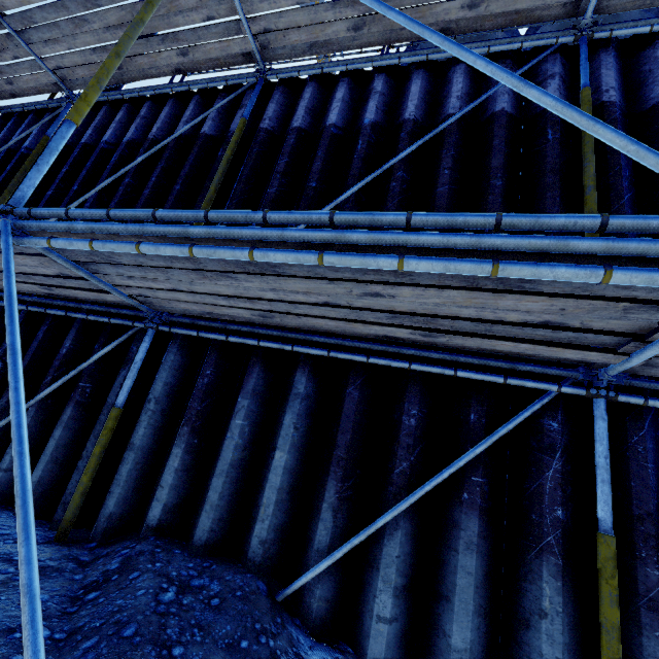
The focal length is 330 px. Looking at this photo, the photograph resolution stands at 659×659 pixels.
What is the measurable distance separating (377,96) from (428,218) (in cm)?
383

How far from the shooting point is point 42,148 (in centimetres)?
573

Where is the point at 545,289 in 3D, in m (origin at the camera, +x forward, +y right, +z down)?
(1.60, 1.05, -0.19)

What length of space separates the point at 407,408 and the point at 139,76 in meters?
6.72

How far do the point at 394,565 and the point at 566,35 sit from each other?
5.62 m

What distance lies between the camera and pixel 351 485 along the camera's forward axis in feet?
8.64

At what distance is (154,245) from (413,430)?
2.20 meters

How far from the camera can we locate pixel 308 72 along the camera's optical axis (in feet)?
15.1

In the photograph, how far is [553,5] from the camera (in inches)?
141

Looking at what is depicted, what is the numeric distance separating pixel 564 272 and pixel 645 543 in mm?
2085

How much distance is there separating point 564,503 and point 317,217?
2.47 meters

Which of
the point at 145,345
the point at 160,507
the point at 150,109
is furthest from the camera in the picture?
the point at 150,109

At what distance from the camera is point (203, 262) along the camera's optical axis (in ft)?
7.02

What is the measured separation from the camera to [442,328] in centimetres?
228

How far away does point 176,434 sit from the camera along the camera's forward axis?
10.4ft

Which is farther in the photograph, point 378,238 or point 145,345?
point 145,345

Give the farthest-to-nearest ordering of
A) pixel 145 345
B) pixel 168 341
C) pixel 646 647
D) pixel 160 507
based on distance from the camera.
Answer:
pixel 168 341 > pixel 145 345 > pixel 160 507 > pixel 646 647

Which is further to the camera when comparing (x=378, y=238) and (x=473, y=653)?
(x=473, y=653)

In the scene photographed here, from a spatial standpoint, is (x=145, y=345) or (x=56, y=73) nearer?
(x=145, y=345)

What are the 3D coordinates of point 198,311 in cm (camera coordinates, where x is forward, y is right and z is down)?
(316, -126, -17)

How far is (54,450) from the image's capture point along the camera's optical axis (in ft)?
11.1

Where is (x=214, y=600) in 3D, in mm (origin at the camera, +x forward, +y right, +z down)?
(2164, -754, 1782)

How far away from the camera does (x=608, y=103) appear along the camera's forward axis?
3.35 metres
